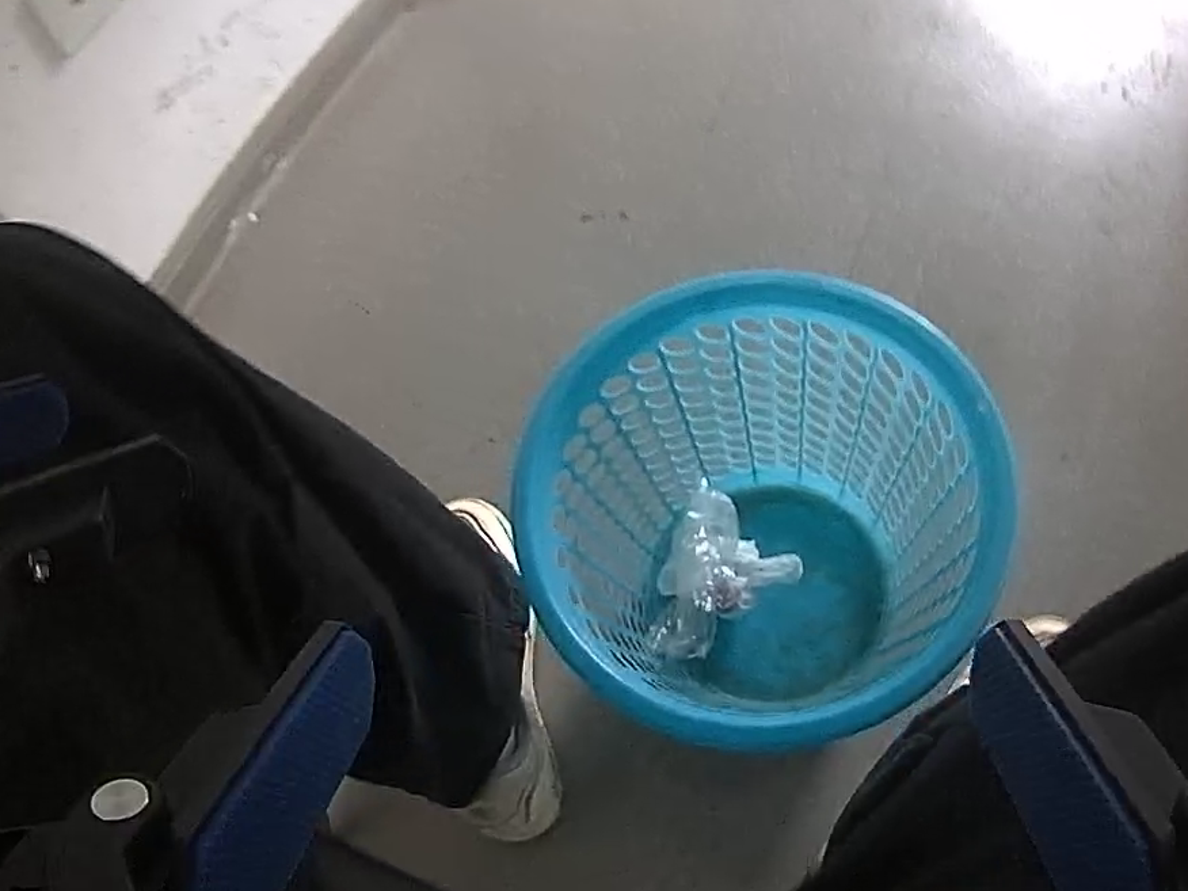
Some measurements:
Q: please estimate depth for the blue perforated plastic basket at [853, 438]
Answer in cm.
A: Around 60.8 cm.
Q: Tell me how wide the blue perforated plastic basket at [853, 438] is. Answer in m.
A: My estimate is 0.276 m.
